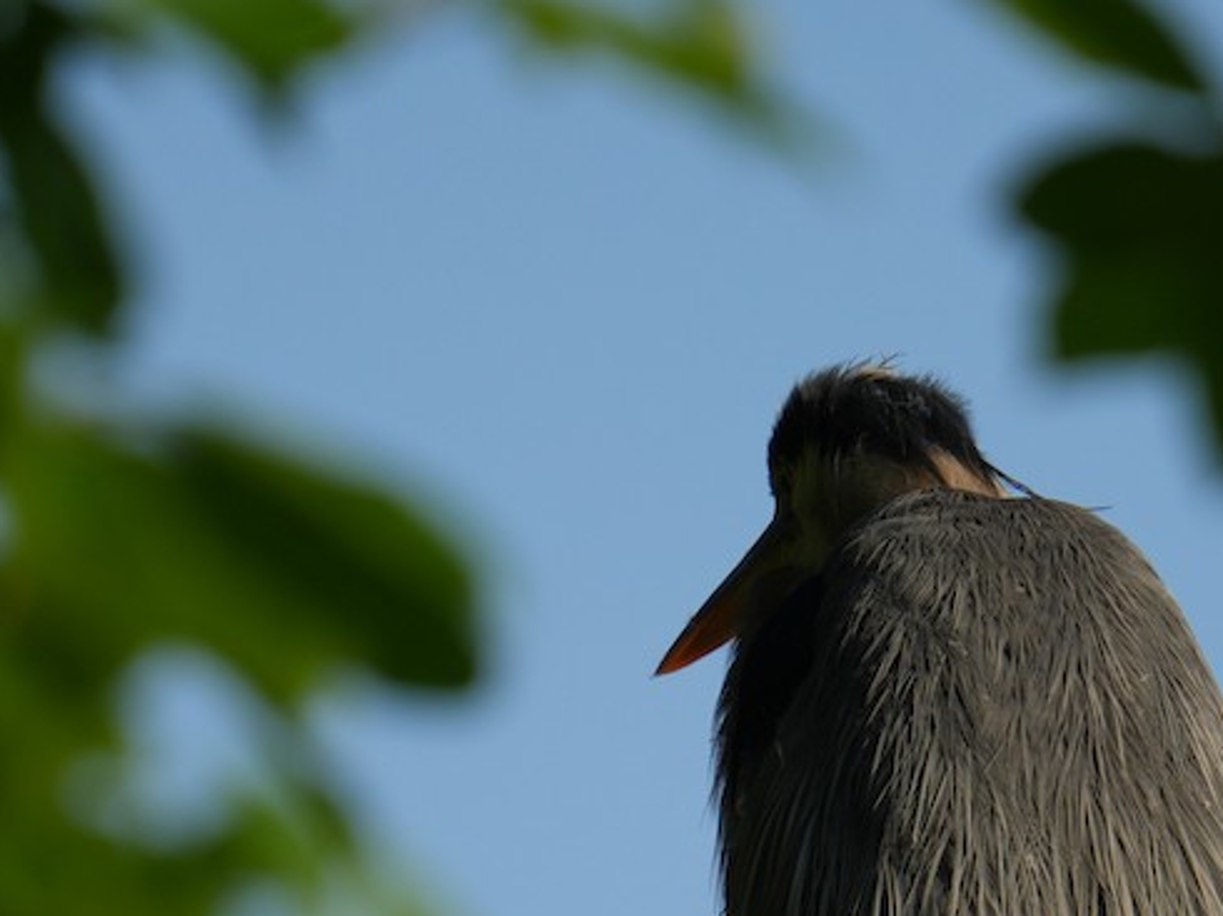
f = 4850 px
Answer this for the image: the green leaf near <233, 557> closer to the camera than the spot at pixel <1032, 797>? Answer yes or no. yes
Where along the depth axis is the spot at pixel <203, 540>, counting from the camera? 35.8 inches
The spot at pixel <1049, 590> is how far from the green leaf near <233, 557>? 48.9 inches
From the spot at pixel <203, 540>, how far is the spot at pixel <53, 228>? 3.2 inches
How far is the spot at pixel <1049, 590> from me, looking through this camera? 83.7 inches
If I'm looking through this camera, how far away is the spot at pixel <53, 228>? 37.1 inches
